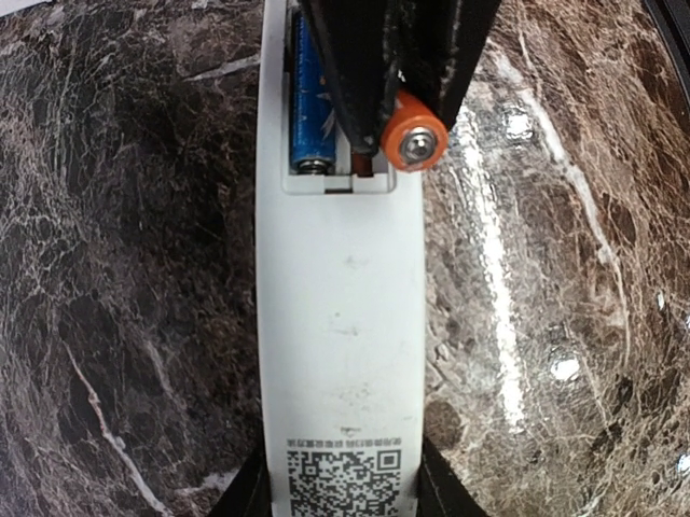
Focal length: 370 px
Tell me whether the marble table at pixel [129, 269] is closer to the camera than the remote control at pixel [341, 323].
No.

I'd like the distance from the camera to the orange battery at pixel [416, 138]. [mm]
53

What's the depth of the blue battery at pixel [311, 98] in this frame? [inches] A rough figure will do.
3

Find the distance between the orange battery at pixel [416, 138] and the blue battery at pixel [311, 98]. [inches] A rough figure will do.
1

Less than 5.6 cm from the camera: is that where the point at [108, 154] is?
No.

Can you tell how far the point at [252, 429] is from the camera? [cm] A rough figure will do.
10

